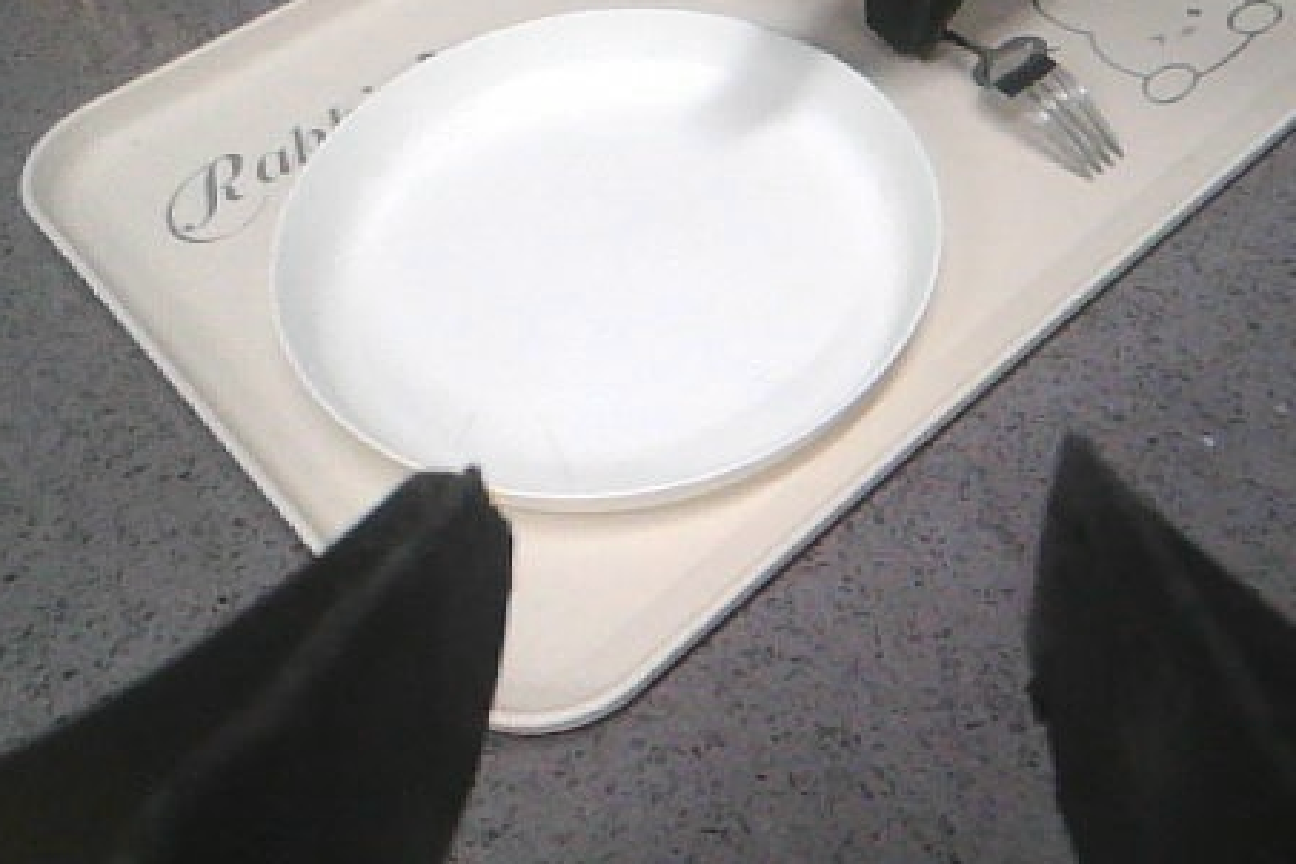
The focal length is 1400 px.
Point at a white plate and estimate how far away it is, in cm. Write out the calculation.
Location: (607, 256)
Opposite edges: (276, 260), (936, 260)
Apparent size = 936 - 276 = 660 px
Real size: about 18.0 cm
Distance from the camera = focal length * real size / apparent size = 1400 * 18.0 / 660 = 38.2 cm
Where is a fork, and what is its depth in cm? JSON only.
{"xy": [1019, 70], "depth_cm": 43.5}
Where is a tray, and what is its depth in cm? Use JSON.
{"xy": [1211, 15], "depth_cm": 47.3}
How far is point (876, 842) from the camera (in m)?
0.29
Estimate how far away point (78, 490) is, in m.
0.36
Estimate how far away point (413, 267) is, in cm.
40.1
